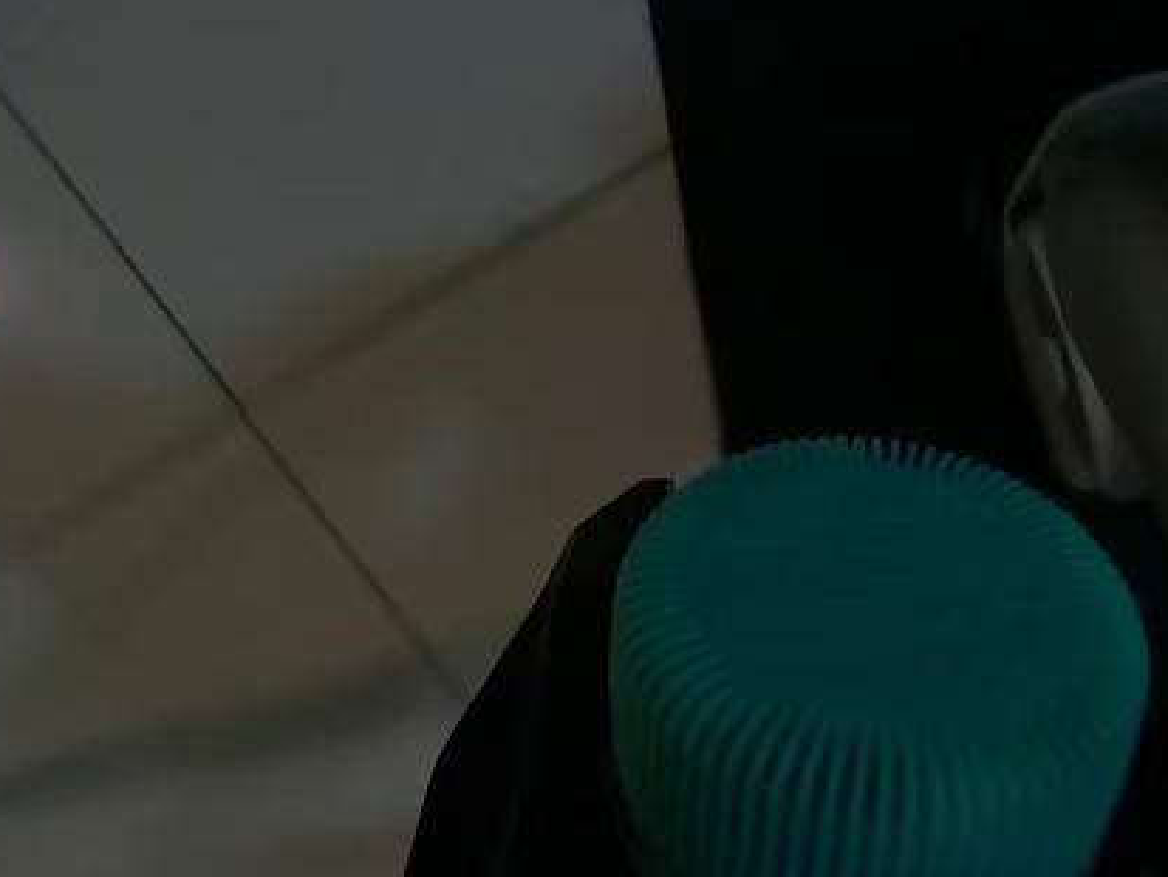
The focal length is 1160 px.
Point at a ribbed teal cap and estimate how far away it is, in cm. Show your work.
Position in the image: (880, 657)
Edge pixels: (612, 688), (1137, 721)
Size in the image = √((1137 − 612)² + (721 − 688)²) = 526 px
Actual size ≈ 3.0 cm
Distance = focal length × actual size ÷ size in the image = 1160 × 3.0 ÷ 526 = 6.6 cm
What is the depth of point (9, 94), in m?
0.63
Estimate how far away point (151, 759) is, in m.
0.82
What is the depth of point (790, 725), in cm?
6.1
